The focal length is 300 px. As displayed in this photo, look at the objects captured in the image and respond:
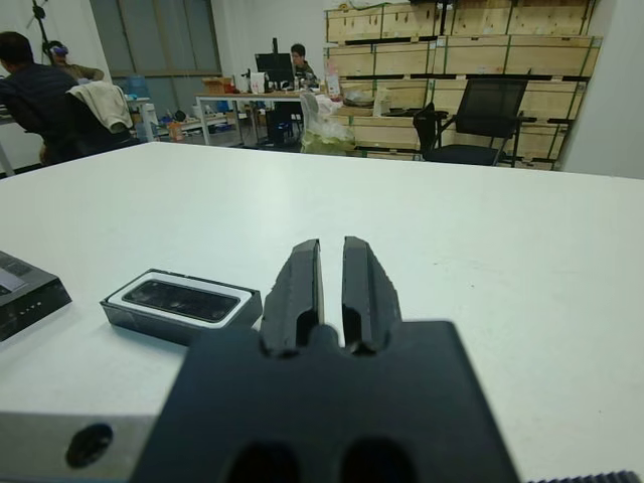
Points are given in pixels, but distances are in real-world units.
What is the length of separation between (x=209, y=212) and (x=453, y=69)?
2772mm

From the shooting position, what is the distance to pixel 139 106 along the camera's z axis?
11.276ft

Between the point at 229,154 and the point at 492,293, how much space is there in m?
0.695

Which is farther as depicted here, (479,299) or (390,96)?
(390,96)

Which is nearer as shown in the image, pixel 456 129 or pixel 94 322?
pixel 94 322

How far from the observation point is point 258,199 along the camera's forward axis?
0.467 m

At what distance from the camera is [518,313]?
23.4cm

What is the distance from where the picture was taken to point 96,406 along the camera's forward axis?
0.171 meters

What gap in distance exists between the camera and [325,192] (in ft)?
1.608

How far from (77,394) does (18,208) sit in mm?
461

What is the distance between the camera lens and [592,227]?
0.357 m

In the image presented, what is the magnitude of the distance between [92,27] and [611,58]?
4.942 meters

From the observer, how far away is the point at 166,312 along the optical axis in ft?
0.687

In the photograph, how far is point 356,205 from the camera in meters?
0.436

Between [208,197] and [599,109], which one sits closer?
[208,197]

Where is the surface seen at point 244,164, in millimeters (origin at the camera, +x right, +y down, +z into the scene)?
(-197, -208, 663)

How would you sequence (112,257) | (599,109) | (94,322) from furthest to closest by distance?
(599,109)
(112,257)
(94,322)

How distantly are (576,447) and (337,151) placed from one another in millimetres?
2716

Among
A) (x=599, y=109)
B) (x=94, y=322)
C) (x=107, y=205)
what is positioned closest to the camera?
(x=94, y=322)

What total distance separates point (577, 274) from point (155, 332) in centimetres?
36.3

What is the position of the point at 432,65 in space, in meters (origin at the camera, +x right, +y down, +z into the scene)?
(0.846, -1.635, 2.530)

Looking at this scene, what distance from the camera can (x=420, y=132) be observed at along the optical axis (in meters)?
2.235

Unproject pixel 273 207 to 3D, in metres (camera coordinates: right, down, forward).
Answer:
(-0.087, -0.073, 0.435)
